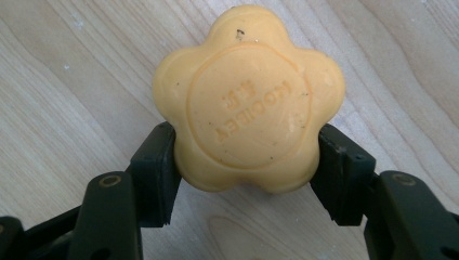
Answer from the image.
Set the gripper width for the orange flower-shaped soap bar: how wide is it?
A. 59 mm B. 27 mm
A. 59 mm
